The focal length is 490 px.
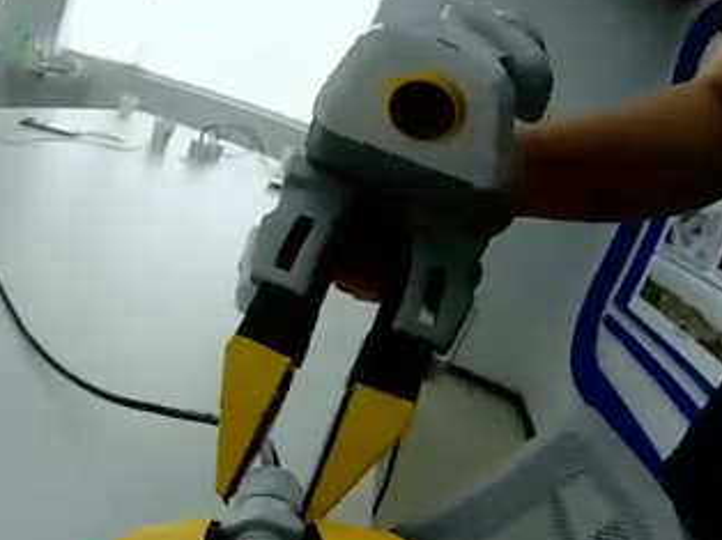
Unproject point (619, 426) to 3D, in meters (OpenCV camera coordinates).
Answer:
(1.036, 0.567, 1.638)

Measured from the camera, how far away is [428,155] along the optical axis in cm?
17.1

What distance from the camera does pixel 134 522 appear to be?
241 mm

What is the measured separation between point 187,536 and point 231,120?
8.554 feet

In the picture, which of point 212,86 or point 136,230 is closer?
point 136,230

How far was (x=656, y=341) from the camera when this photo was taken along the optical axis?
1619 mm

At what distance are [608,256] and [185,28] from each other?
8.165ft

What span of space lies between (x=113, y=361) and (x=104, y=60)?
2753 millimetres

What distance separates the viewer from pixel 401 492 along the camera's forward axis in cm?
164.7

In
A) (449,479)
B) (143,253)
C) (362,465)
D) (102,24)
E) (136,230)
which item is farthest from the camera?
(102,24)

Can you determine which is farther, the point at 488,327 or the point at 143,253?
the point at 488,327

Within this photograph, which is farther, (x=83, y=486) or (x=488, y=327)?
(x=488, y=327)

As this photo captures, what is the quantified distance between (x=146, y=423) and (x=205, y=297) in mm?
254

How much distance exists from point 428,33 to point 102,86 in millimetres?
2937

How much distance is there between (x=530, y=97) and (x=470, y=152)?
0.039m

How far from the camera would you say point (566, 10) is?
213.1 cm

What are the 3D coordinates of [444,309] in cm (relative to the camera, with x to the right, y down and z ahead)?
(3.0, 1.4, 17.3)

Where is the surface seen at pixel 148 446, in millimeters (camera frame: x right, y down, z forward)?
(-148, 126, 305)

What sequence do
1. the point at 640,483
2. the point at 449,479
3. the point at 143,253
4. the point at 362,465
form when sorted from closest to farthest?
1. the point at 362,465
2. the point at 640,483
3. the point at 143,253
4. the point at 449,479

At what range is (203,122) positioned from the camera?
2.474 metres

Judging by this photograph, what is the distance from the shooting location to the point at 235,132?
2.437m

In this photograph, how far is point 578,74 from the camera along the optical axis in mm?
2205

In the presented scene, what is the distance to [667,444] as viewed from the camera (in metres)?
1.368
